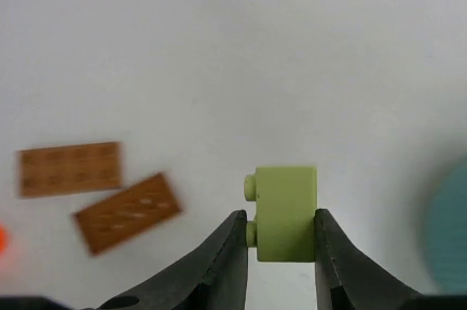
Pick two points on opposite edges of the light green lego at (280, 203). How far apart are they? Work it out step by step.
Real span ≈ 3.1 cm
Edges: (280, 167), (280, 261)
Span in the image = 261 − 167 = 94 px
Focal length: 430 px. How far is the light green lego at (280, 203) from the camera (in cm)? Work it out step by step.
Distance = focal length × real span ÷ span in the image = 430 × 3.1 ÷ 94 = 14.2 cm
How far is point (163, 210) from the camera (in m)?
0.284
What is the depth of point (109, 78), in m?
0.309
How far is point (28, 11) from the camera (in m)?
0.312
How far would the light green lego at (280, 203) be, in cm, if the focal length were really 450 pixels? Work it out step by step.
Distance = focal length × real span ÷ span in the image = 450 × 3.1 ÷ 94 = 14.8 cm
